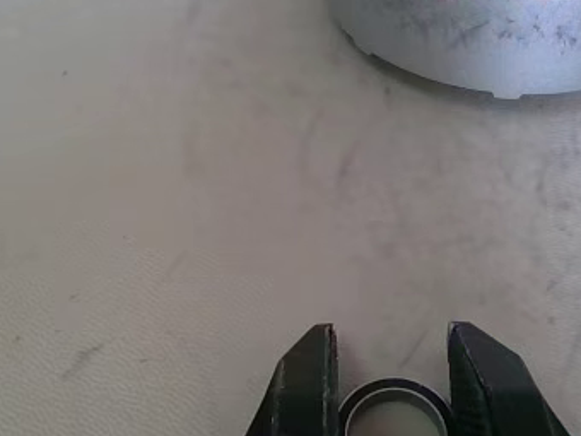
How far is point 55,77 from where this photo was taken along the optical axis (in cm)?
16.5

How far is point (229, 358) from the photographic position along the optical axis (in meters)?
0.114

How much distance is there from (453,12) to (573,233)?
0.161ft

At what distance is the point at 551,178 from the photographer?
0.136 metres

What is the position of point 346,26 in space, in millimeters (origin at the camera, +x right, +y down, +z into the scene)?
(13, -45, 161)

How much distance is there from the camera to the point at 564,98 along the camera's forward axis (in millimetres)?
152

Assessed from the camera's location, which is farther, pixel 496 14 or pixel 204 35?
pixel 204 35

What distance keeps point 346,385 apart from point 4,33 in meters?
0.131

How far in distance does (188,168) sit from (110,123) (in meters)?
0.024

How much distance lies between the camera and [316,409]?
7.8 cm

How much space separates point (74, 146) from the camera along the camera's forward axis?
0.150m

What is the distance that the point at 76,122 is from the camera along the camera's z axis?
155 mm

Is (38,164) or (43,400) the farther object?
(38,164)

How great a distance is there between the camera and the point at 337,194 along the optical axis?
0.449 ft

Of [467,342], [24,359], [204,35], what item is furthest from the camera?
[204,35]

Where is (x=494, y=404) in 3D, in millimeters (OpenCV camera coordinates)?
(24, 22, 77)

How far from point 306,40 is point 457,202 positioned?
0.062 m

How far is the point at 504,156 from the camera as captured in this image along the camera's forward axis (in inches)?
5.55

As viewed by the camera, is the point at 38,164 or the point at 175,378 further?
the point at 38,164

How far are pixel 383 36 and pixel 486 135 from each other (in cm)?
3.1

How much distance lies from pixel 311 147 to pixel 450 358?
0.058 meters

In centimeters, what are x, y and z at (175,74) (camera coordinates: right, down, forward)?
(-2.7, -3.4, 16.3)

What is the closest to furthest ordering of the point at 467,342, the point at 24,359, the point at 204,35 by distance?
the point at 467,342 < the point at 24,359 < the point at 204,35
